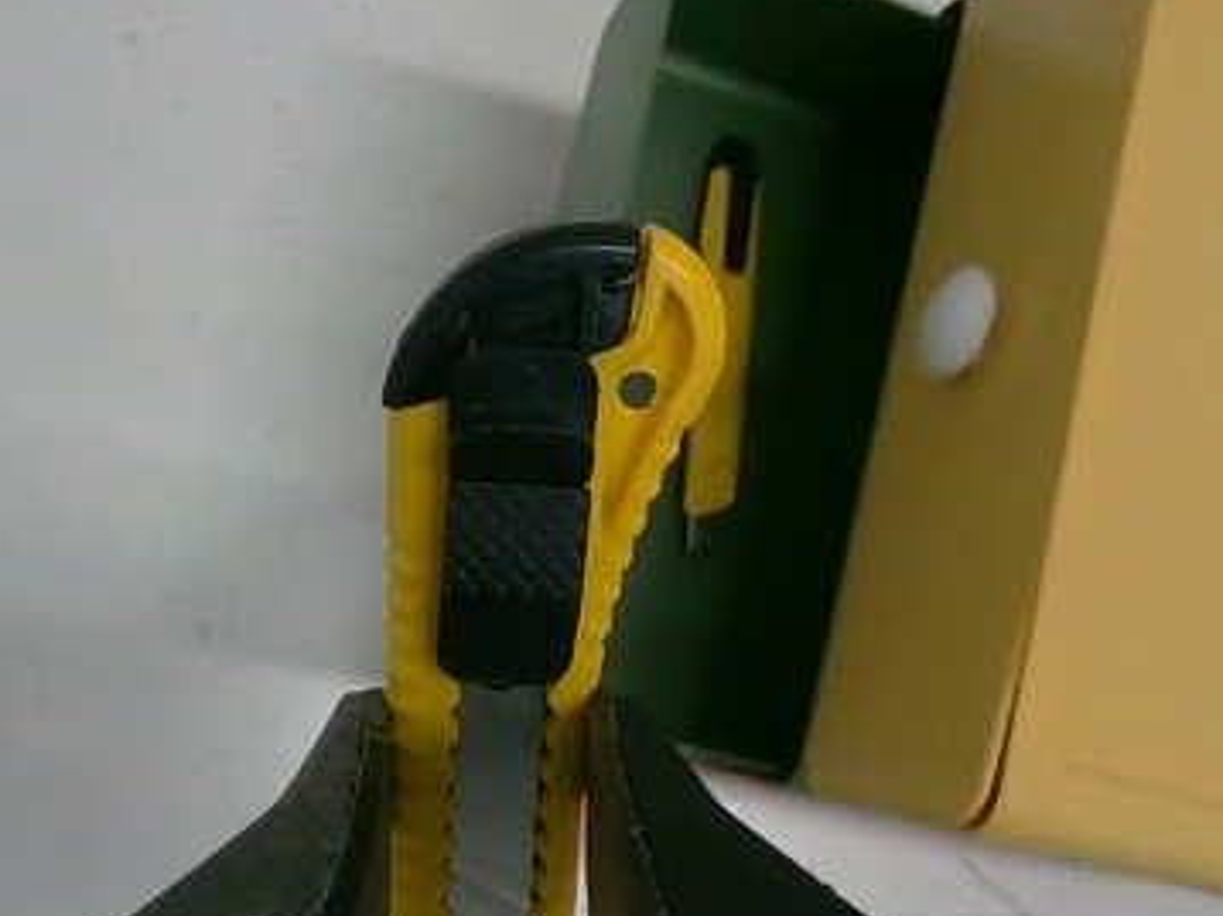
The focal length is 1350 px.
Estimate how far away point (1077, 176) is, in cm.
24.6
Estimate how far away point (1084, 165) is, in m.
0.244
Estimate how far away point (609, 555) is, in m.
0.134
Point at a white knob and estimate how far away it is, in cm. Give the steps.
Location: (958, 316)
Edges: (930, 375), (983, 268)
Apparent size = √((983 - 930)² + (375 - 268)²) = 119 px
Real size ≈ 2.3 cm
Distance = focal length × real size / apparent size = 1350 × 2.3 / 119 = 26.1 cm
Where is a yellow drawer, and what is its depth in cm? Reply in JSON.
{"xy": [1217, 579], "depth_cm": 23.3}
